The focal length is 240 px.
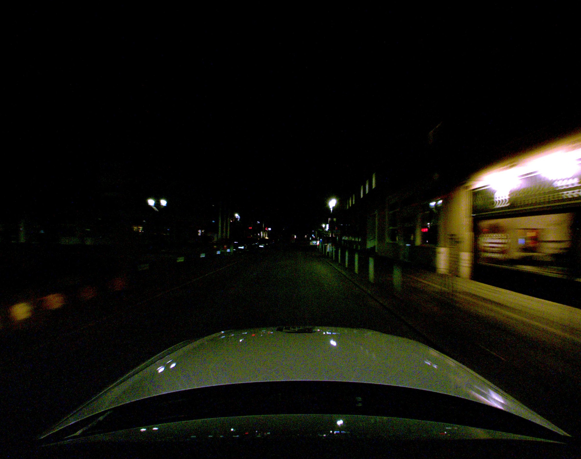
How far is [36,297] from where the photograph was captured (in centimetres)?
486

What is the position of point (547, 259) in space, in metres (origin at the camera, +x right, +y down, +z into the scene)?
(6.21, 0.71, 5.68)

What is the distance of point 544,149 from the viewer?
18.8ft

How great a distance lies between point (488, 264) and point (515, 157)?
315 centimetres

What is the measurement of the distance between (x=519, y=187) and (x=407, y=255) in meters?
8.83

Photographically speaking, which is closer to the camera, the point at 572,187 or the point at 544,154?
the point at 572,187

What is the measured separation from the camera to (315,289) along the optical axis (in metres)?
6.93

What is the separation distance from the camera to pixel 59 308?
15.5 feet

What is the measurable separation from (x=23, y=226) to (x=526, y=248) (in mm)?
42888

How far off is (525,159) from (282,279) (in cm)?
775

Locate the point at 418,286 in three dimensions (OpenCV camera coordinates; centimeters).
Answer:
(384, 170, 708)

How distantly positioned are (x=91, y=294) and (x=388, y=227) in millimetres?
16593

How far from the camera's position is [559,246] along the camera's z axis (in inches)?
210

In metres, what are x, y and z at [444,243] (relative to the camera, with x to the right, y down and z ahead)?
(6.43, 0.57, 9.85)

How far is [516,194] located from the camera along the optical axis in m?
6.14

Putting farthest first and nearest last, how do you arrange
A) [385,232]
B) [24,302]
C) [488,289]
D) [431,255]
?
[385,232] → [431,255] → [488,289] → [24,302]

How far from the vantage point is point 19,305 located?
457 centimetres

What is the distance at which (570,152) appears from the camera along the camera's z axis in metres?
5.15

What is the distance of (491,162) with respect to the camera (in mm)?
7386

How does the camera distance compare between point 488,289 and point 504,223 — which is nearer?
point 488,289

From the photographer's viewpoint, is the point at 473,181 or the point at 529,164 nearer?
the point at 529,164

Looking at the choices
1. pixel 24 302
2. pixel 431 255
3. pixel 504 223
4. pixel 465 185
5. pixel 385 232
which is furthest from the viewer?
pixel 385 232

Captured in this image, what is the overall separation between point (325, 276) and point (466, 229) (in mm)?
5307
